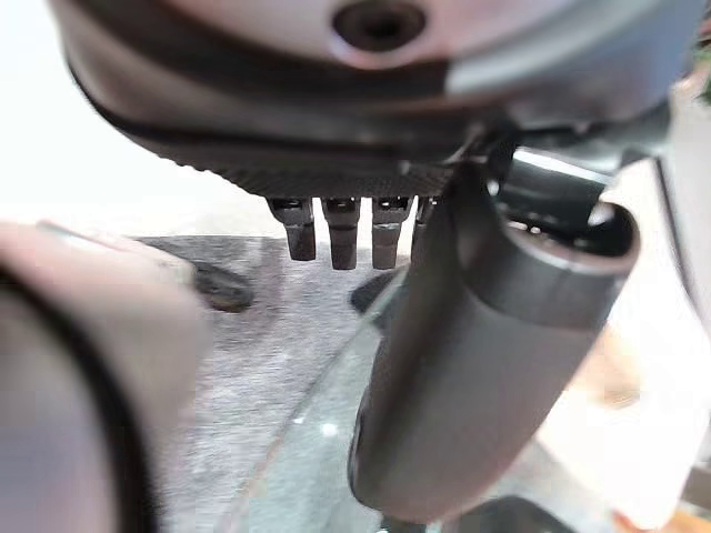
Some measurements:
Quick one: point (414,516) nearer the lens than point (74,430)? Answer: yes
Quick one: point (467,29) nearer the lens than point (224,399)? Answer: yes
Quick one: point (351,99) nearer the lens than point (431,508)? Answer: yes
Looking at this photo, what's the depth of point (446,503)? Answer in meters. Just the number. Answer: 0.084
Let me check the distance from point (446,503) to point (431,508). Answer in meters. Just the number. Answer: 0.004
